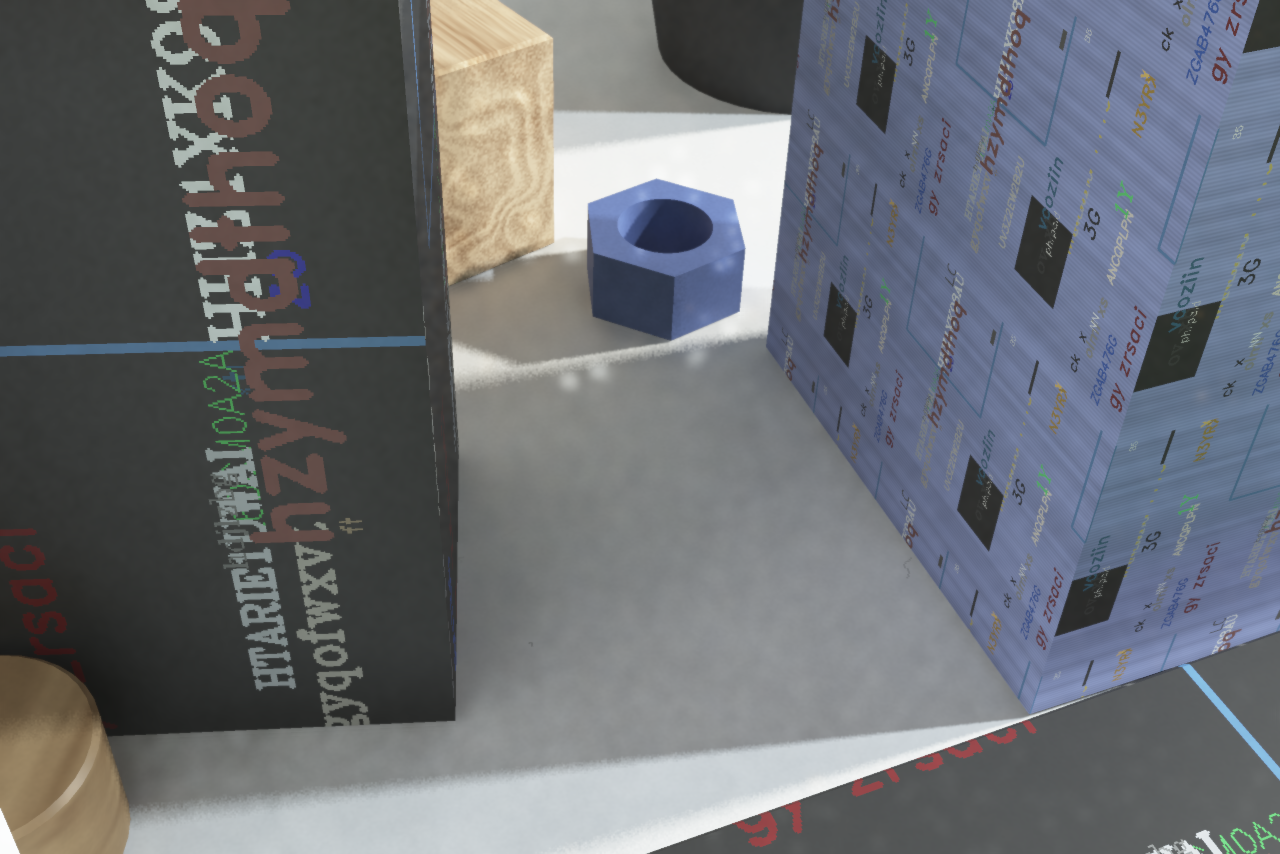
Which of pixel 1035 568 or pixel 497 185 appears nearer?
pixel 1035 568

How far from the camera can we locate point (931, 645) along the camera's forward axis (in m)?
0.265

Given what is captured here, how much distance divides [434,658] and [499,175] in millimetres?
126

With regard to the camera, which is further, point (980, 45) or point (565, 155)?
point (565, 155)

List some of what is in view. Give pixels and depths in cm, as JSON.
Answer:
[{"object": "nut", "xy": [664, 280], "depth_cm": 31.6}]

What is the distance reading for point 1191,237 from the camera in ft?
0.626

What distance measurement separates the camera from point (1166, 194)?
0.191 metres

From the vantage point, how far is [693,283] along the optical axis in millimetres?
319

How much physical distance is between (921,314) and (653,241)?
0.099 meters

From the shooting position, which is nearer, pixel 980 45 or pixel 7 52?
pixel 7 52

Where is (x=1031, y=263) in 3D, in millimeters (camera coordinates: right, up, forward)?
(57, 24, 223)

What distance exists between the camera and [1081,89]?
20.2 centimetres

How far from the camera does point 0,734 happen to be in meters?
0.217

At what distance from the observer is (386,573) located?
0.225 metres

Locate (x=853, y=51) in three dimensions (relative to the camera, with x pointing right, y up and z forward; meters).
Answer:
(0.036, 0.063, 0.259)

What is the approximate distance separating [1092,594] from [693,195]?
13.9cm

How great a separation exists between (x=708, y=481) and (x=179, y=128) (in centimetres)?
14.4

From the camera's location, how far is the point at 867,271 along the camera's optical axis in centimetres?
27.2
